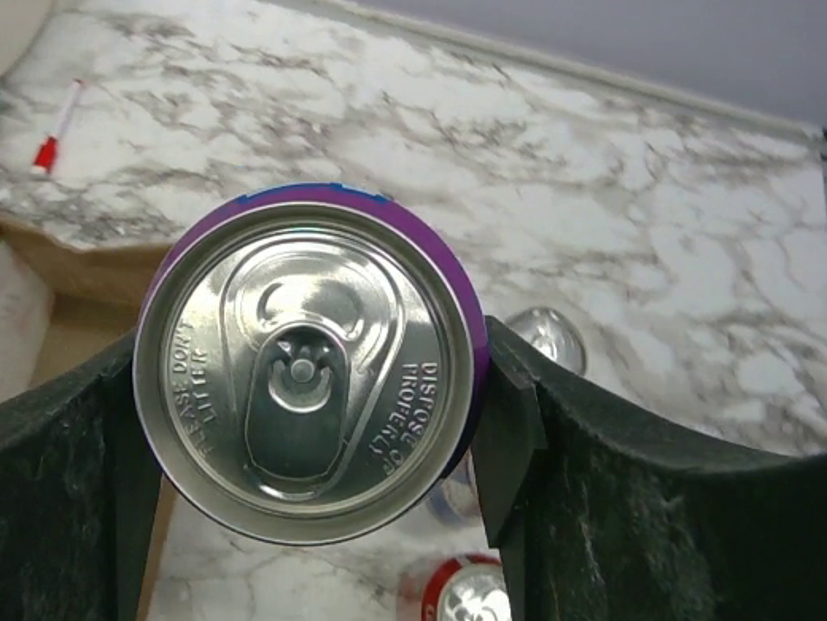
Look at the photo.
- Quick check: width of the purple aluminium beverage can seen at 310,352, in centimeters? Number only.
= 5.5
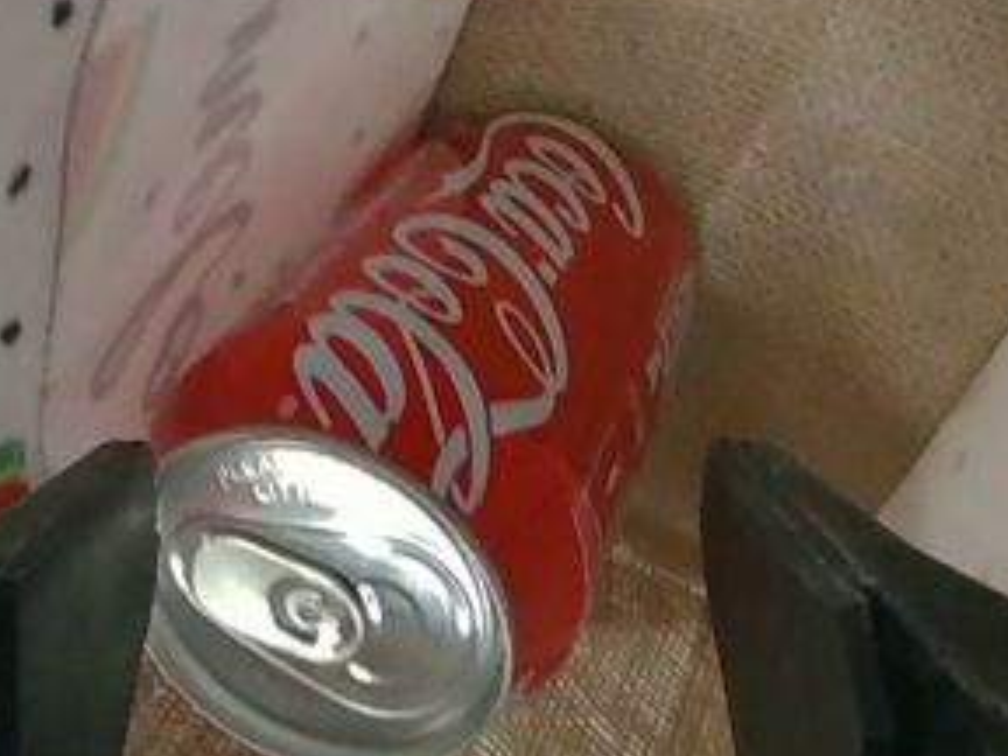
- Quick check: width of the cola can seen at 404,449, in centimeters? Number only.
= 5.7
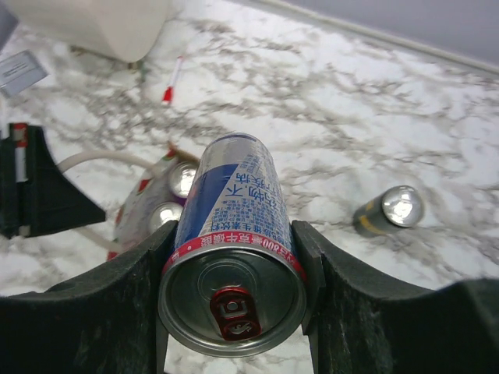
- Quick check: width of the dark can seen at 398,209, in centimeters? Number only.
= 5.0
